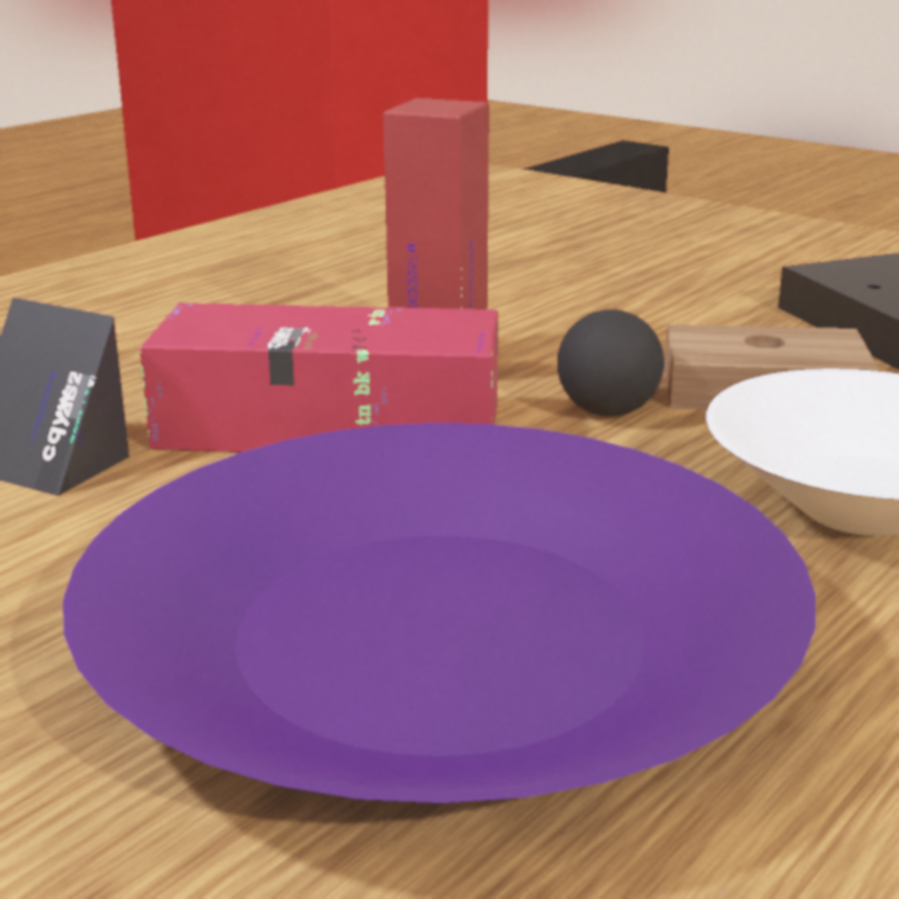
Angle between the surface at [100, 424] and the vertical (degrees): 0
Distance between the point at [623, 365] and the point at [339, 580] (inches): 5.9
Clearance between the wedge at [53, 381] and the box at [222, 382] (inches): 0.3
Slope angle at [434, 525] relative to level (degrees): 23
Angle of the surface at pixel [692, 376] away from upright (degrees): 0
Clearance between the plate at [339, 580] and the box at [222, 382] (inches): 0.9
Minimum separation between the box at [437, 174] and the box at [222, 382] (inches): 0.9
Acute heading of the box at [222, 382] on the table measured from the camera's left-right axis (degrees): 5
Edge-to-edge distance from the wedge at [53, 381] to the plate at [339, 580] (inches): 2.4
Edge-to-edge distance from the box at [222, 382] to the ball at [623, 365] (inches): 0.9
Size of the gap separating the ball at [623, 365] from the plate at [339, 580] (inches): 2.3
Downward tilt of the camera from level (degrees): 24
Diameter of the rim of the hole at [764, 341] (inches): 0.6
